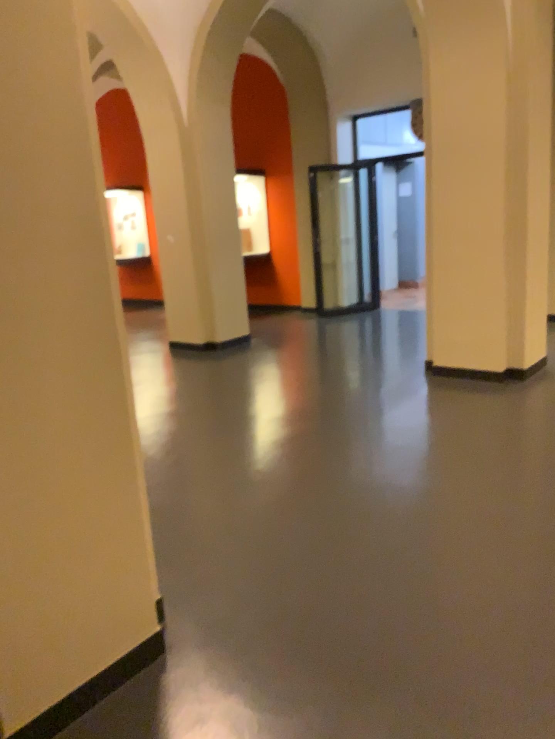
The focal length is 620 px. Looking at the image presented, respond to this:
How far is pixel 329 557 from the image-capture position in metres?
2.61

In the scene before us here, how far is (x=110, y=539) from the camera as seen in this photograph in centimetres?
187

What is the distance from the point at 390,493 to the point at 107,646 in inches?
66.7

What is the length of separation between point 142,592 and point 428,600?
103cm

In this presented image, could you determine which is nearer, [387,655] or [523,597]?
[387,655]

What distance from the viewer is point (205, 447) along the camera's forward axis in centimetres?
398

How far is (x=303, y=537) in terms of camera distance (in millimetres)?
2789

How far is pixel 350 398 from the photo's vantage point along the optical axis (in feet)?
15.9

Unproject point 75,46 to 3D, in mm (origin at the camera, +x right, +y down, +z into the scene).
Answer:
(-553, -868, 1711)

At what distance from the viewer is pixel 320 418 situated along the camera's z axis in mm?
4406

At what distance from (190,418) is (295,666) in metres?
2.74

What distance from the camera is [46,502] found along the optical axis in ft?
5.53

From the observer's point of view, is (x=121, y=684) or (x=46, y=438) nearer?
(x=46, y=438)

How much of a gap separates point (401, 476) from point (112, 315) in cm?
208

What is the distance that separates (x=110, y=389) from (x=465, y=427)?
112 inches

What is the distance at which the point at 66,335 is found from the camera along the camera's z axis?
1.70 meters

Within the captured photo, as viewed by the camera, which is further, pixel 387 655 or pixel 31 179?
pixel 387 655

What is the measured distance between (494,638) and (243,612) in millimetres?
869

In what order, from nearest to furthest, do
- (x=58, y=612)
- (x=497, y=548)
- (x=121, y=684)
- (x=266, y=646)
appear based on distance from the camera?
(x=58, y=612) < (x=121, y=684) < (x=266, y=646) < (x=497, y=548)

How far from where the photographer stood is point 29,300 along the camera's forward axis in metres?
1.60

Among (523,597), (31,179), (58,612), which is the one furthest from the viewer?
(523,597)

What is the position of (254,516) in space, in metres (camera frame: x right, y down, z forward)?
(-0.11, 0.75, 3.01)

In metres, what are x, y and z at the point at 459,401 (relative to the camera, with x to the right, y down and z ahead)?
(1.37, 0.30, 4.64)
